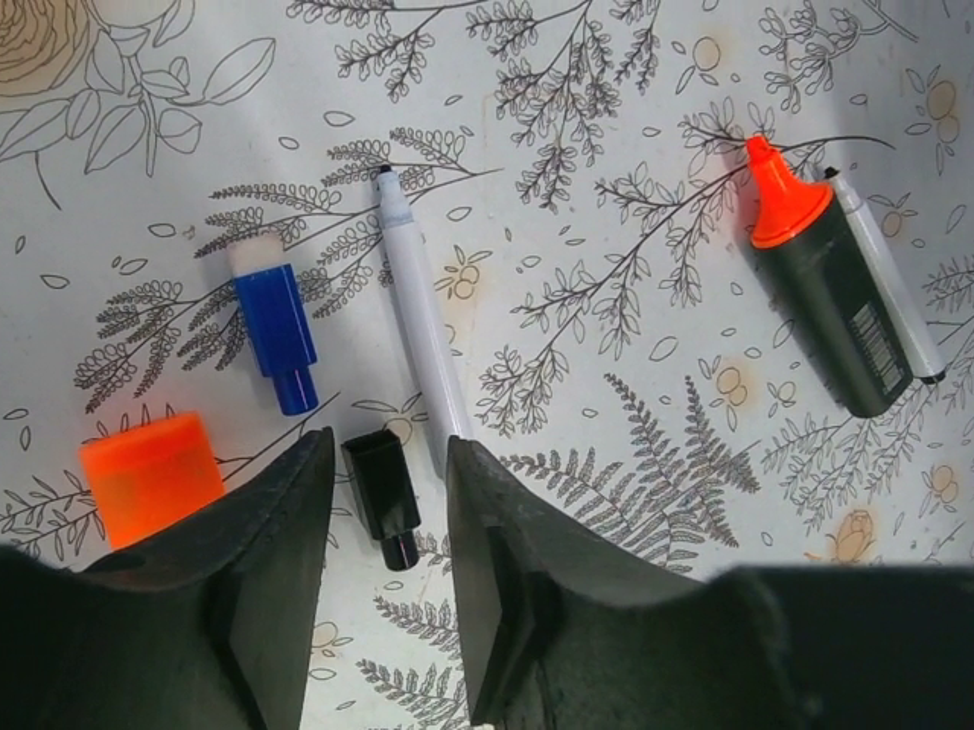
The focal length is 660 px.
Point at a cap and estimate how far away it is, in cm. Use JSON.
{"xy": [151, 470], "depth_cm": 13.9}
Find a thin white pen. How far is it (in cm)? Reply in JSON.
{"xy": [926, 361], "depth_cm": 21.1}
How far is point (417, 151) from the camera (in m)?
0.16
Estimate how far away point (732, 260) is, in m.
0.19
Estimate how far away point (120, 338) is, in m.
0.14
